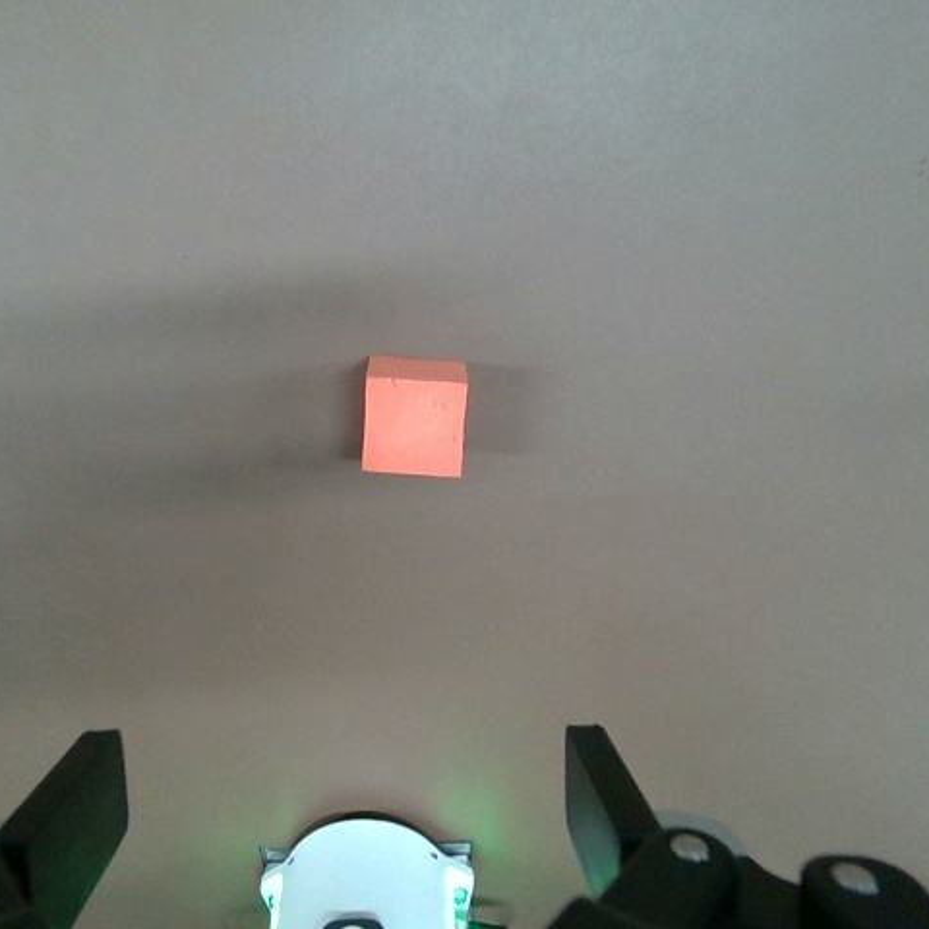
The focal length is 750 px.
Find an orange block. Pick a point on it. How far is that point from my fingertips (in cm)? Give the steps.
Where the fingertips would meet: at (346, 740), depth: about 16.4 cm
Orange block: at (415, 395), depth: about 44.6 cm
Ahead = object depth - fingertip depth = 44.6 - 16.4 = 28.2 cm
Right of the fingertips: about 2.2 cm
Down from the fingertips: about -10.2 cm
Distance = sqrt(ahead^2 + right^2 + down^2) = sqrt(28.2^2 + 2.2^2 + (-10.2)^2) = 30.1 cm
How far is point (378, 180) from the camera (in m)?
0.452
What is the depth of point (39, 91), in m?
0.437
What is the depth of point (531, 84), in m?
0.429
